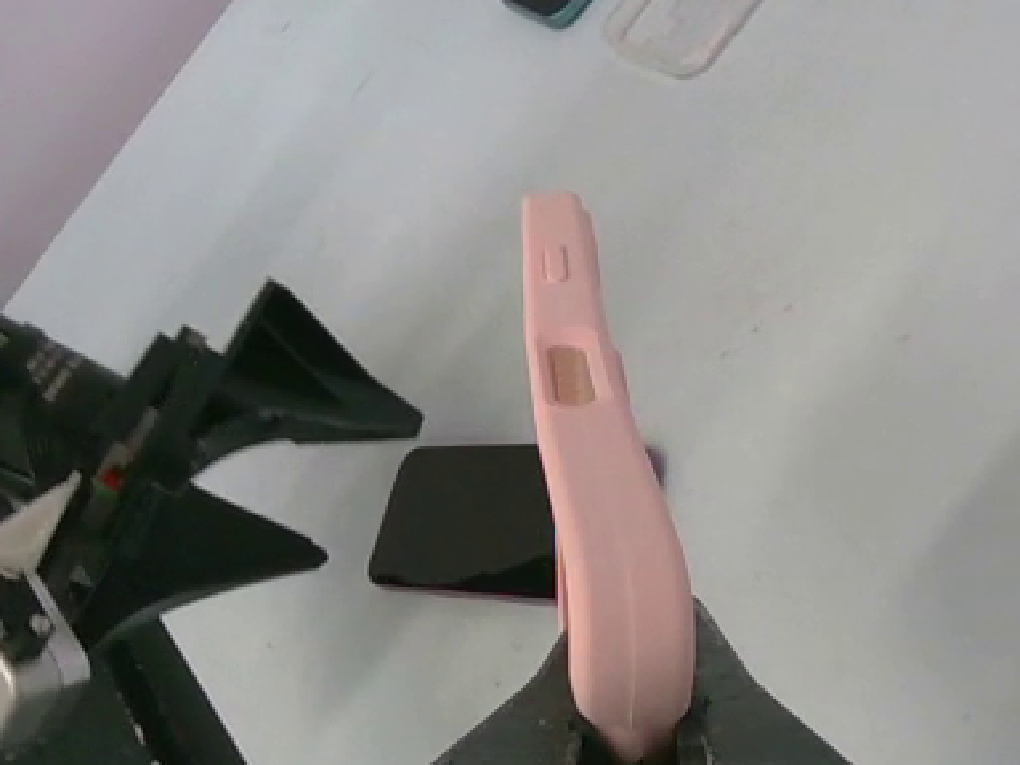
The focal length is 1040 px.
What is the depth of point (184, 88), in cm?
80.5
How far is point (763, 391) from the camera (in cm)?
41.9
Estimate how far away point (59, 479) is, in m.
0.346
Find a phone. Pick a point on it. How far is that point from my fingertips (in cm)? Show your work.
Where the fingertips would meet: at (646, 615), depth ≈ 14.9 cm
Phone: at (468, 519), depth ≈ 47.1 cm
Ahead = object depth − fingertip depth = 47.1 − 14.9 = 32.2 cm
Right of the fingertips ≈ -8.3 cm
Down from the fingertips ≈ -0.7 cm
Distance = √(ahead² + right² + down²) = √(32.2² + (-8.3)² + (-0.7)²) = 33.3 cm
